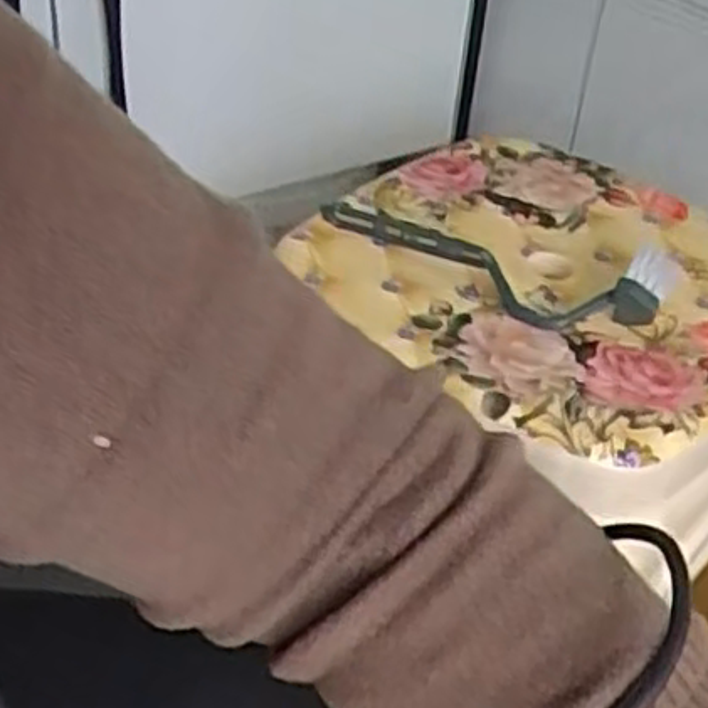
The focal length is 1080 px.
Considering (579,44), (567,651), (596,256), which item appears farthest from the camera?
(579,44)

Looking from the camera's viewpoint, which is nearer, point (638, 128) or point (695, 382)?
point (695, 382)

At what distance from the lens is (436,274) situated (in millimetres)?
632

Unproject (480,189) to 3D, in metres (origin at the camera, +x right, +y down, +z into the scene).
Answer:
(0.084, -0.110, 0.724)

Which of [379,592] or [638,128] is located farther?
[638,128]

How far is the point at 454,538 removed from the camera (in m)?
0.28

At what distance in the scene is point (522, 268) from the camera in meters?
0.64

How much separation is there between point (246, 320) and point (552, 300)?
0.37 meters

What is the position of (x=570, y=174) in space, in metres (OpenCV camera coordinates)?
(0.150, -0.124, 0.747)

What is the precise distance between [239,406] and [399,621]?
0.07 meters

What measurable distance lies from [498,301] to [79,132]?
0.39 metres

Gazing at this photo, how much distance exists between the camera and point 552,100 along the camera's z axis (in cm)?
100.6

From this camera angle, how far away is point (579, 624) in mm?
274

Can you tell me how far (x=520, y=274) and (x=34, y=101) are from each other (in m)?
0.43

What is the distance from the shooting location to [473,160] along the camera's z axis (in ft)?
2.46

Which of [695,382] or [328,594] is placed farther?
[695,382]

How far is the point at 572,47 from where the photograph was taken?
0.98 m

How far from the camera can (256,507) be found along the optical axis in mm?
276

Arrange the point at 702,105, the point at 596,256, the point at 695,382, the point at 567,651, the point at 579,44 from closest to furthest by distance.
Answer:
the point at 567,651 < the point at 695,382 < the point at 596,256 < the point at 702,105 < the point at 579,44

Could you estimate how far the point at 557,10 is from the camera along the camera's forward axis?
0.98 m

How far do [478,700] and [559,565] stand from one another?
0.04 m

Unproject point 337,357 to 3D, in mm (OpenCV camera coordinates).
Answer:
(-5, 1, 294)

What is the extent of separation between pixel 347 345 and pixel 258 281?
3.3 centimetres
